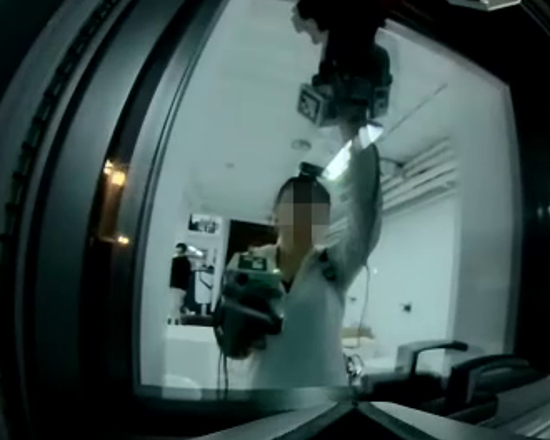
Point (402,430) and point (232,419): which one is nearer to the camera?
point (402,430)
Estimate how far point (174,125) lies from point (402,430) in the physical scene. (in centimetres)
37.6 centimetres
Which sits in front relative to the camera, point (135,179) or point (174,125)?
point (135,179)
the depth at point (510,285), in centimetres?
37.3 centimetres
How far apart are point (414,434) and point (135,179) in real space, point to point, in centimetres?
28.8 centimetres
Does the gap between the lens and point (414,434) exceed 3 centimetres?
yes
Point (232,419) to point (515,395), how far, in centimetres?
34.7 centimetres
